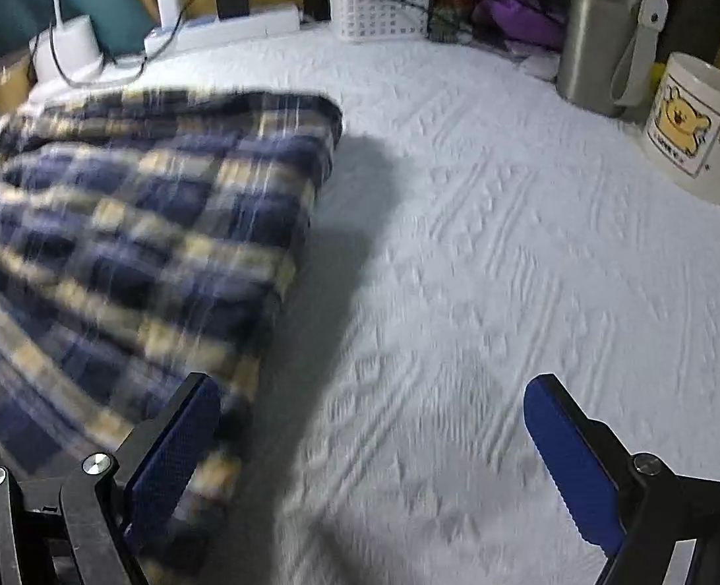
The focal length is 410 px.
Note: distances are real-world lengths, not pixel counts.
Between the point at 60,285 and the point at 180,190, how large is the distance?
0.073 metres

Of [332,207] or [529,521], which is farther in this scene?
[332,207]

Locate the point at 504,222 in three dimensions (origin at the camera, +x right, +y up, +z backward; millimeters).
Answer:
(75, 36, -198)

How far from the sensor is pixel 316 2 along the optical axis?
0.404 meters

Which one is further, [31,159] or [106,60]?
[106,60]

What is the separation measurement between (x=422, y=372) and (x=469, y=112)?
206 millimetres

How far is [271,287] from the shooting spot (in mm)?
152

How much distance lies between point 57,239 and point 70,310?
36 millimetres

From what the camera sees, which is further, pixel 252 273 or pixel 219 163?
pixel 219 163

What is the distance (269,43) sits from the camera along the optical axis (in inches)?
14.82

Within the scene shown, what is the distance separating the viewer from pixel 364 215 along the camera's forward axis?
8.03 inches

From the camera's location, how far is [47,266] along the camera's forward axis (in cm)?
14.4

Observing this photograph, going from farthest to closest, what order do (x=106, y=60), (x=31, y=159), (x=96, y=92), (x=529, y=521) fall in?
1. (x=106, y=60)
2. (x=96, y=92)
3. (x=31, y=159)
4. (x=529, y=521)

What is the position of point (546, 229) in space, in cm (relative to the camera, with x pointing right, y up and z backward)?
(9.8, 3.2, -19.5)

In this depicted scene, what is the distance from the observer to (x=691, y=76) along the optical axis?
0.171 m

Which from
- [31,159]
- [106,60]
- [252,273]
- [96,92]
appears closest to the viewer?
[252,273]

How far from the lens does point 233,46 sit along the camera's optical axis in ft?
1.245

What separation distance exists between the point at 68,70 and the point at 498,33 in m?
0.518

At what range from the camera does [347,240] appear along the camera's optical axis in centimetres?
19.4

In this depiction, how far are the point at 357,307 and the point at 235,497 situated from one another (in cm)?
9.1

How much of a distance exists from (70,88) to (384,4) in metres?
0.371

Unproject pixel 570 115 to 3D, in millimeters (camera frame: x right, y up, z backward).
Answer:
(166, 138, -269)

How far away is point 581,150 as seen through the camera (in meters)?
0.240
